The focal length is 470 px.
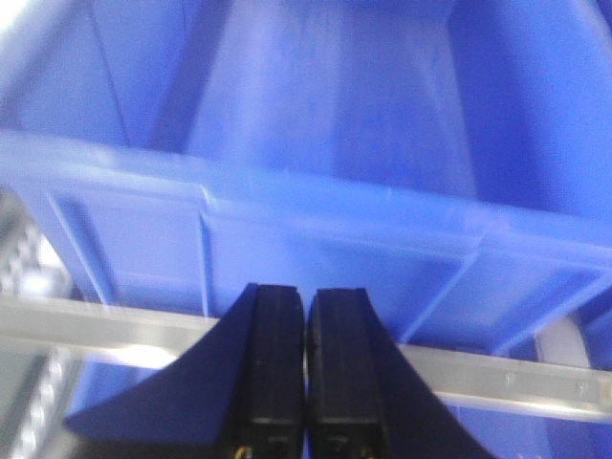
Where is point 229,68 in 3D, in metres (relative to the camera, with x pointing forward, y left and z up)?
(0.503, 0.070, 0.148)

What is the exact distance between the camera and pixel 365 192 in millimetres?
206

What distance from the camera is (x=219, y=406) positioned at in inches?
2.69

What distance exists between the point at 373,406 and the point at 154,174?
0.481 ft

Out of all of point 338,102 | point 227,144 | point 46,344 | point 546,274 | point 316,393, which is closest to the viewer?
point 316,393

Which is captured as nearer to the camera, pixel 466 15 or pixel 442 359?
pixel 442 359

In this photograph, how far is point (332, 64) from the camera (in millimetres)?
535

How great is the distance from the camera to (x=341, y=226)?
0.200 m

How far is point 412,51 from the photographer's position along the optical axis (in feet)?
1.877

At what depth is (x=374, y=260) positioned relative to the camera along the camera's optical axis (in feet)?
0.795

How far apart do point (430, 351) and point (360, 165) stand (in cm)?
18.8

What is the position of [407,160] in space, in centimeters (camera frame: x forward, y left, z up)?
(46.3, -11.0, 4.7)

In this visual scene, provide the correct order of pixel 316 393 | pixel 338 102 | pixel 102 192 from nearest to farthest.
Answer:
pixel 316 393, pixel 102 192, pixel 338 102

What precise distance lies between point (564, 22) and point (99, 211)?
13.17 inches

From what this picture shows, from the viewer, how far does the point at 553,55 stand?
13.77 inches

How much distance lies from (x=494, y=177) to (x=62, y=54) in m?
0.347

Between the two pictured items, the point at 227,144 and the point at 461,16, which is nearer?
the point at 227,144

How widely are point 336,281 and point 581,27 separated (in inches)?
9.36

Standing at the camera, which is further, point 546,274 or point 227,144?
point 227,144

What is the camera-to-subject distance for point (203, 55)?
20.01 inches

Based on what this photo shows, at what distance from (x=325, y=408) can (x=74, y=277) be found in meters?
0.278

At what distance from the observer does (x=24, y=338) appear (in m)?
0.359

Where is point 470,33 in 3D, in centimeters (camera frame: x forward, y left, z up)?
(53.0, -19.5, 19.4)
